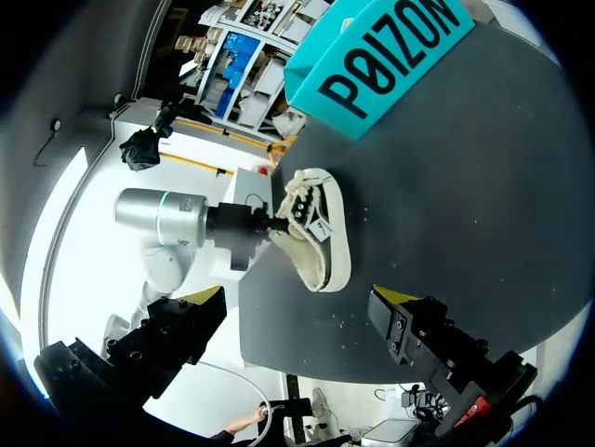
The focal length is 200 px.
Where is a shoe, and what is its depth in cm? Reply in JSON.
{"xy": [314, 242], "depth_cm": 30.4}
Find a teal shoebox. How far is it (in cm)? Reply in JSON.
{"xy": [325, 79], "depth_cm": 24.5}
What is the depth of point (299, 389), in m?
1.27
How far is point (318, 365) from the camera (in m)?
0.30
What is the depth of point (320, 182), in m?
0.33
